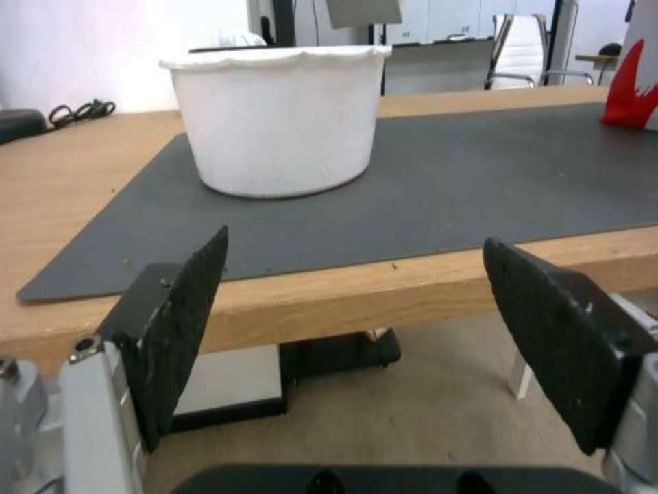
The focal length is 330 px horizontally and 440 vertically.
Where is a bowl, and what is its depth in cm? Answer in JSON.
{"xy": [278, 117], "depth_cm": 27.8}
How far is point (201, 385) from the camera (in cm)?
105.9
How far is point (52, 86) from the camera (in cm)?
73.7
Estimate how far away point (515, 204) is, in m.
0.285
